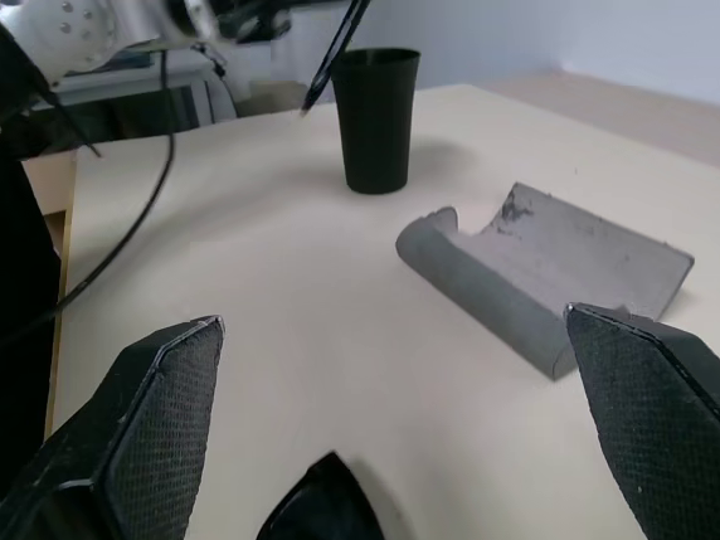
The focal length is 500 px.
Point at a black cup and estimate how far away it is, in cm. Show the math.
Position in the image: (385, 126)
Edge pixels: (338, 117), (411, 124)
Span in pixels = √((411 - 338)² + (124 - 117)²) = 73 px
True span ≈ 6.4 cm
Depth = focal length × true span / span in pixels = 500 × 6.4 / 73 = 43.8 cm
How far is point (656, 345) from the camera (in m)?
0.074
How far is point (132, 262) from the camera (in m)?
0.382
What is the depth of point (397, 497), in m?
0.210
